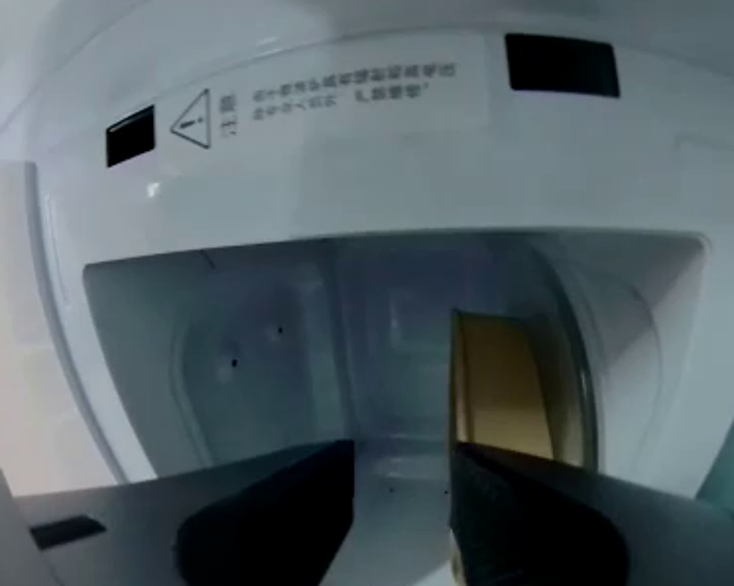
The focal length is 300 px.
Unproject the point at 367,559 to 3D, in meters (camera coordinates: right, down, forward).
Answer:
(-0.006, 0.244, 0.219)

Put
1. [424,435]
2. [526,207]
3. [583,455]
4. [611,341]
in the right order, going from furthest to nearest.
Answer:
[424,435] > [583,455] > [611,341] > [526,207]

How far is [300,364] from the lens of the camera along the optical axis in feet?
0.948

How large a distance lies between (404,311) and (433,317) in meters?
0.033

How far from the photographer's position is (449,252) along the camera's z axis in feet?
0.948

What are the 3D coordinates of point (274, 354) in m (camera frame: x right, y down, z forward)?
(-0.079, 0.053, 0.249)

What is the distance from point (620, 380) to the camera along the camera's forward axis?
0.073 m

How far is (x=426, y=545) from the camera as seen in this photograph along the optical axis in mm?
231

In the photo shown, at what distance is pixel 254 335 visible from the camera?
0.227m

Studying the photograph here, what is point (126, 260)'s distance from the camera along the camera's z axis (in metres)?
0.094

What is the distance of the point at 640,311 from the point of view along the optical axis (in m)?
0.063

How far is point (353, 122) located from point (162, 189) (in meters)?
0.051

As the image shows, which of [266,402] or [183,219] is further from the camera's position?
[266,402]

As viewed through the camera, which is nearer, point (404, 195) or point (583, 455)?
point (404, 195)

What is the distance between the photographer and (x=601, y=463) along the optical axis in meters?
0.079

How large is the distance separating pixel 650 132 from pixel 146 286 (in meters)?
0.156

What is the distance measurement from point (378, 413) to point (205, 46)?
37.2 cm
